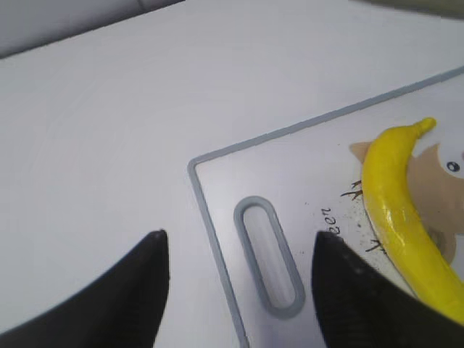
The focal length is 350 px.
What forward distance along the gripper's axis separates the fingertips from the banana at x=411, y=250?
Approx. 154 mm

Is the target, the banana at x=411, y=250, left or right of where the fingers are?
Right

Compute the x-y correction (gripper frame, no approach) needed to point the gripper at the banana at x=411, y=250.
Right: 144 mm and down: 100 mm

